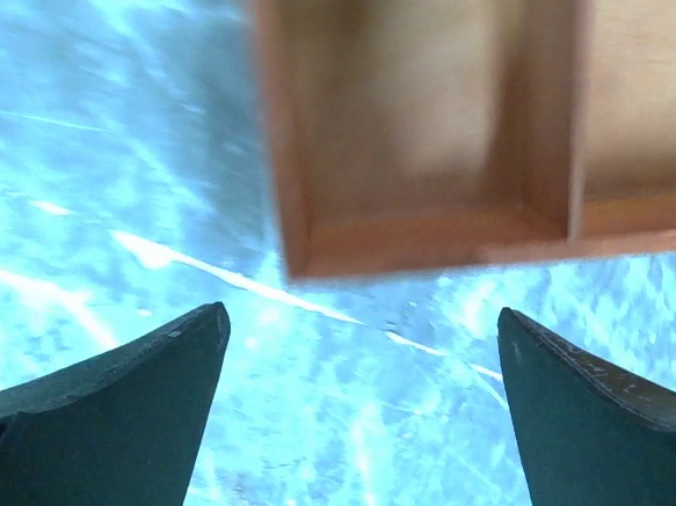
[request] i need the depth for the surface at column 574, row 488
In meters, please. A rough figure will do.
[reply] 0.09 meters.
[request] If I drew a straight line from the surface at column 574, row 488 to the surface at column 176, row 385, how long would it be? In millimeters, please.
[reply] 86 millimeters.
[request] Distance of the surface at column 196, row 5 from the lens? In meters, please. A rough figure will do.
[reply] 0.17 meters.
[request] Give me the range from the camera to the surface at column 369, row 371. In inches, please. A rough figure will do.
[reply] 9 inches.
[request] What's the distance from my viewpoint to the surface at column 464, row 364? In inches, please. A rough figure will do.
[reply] 9 inches.
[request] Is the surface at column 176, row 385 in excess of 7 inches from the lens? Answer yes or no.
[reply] No.
